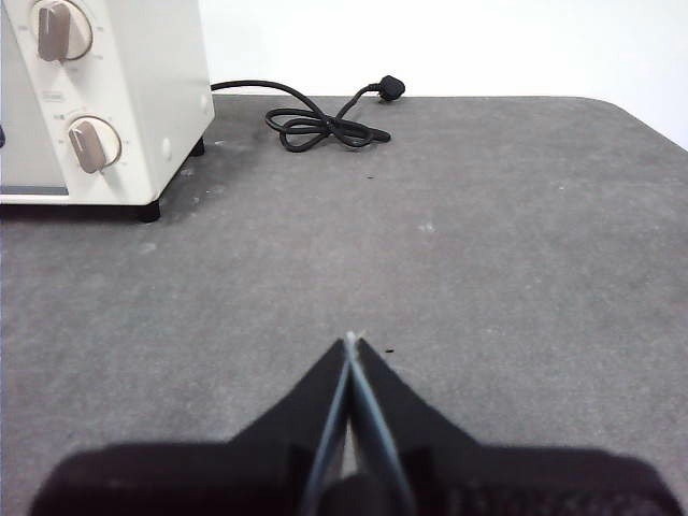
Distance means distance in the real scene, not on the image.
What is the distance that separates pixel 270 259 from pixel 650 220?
33.3cm

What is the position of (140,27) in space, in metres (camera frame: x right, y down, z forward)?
(-0.150, -0.162, 0.345)

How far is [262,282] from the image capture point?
34.5 cm

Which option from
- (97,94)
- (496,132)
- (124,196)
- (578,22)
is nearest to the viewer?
(97,94)

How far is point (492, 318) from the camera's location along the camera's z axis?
31.8cm

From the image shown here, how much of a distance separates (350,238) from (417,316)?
0.106 m

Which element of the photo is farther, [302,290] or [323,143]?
[323,143]

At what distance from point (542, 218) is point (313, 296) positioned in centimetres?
22.5

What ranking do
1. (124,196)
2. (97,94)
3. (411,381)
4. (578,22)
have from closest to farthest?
(411,381) < (97,94) < (124,196) < (578,22)

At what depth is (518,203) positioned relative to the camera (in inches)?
17.83

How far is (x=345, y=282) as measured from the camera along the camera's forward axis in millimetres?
347

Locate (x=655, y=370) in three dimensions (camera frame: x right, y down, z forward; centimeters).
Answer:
(17.6, 6.6, 28.3)

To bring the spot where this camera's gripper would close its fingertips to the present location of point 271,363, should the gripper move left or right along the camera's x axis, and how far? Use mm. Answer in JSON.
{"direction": "left", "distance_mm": 47}

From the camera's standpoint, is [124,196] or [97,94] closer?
[97,94]

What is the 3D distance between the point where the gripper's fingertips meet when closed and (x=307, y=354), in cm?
15.9

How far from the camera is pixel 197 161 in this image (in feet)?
1.696

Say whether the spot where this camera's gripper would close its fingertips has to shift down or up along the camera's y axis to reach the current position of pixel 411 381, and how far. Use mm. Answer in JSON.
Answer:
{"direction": "down", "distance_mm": 44}

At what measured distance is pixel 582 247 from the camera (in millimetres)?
390

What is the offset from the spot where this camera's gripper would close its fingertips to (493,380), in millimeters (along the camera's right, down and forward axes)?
(80, 44, 140)

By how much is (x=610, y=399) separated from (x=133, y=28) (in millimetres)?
380

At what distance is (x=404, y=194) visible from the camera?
46.4 centimetres

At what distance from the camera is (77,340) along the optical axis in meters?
0.293

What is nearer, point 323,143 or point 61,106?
point 61,106

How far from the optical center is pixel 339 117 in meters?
0.621

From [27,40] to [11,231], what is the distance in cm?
16.0

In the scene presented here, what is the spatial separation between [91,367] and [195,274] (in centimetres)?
9.6

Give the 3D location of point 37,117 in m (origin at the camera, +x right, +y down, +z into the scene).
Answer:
(-0.221, -0.097, 0.340)
